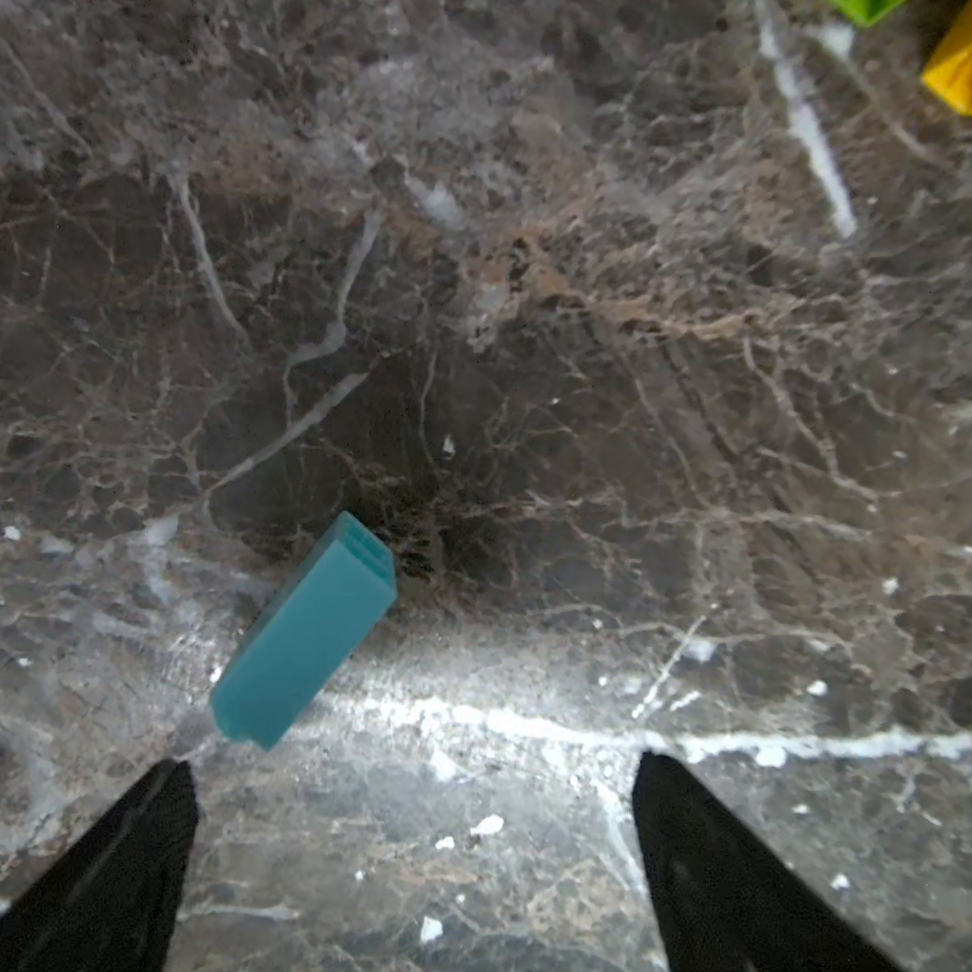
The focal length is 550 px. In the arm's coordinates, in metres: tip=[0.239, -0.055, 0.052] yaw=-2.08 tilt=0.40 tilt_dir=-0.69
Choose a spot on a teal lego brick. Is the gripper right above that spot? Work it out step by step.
Teal lego brick: pixel (335, 598)
Spot straight below the gripper: (394, 672)
Gap right in the image ≈ -0.013 m
Gap up in the image ≈ 0.027 m
Image right, in the arm's axes = (cos(yaw), sin(yaw)) = (cos(-2.08), sin(-2.08)) = (-0.487, -0.873)
Image up, in the arm's axes = (-sin(yaw), cos(yaw)) = (0.873, -0.487)
Move = gap right · image right + gap up · image up = -0.013 · (-0.487, -0.873) + 0.027 · (0.873, -0.487) = (0.030, -0.002) m
Target = tip + move = (0.239, -0.055) + (0.030, -0.002) = (0.269, -0.057) m
Length of the move = √(0.030² + (-0.002)²) = 0.030 m
Lined up (within 0.02 m)? 0.030 ≥ 0.02, so no
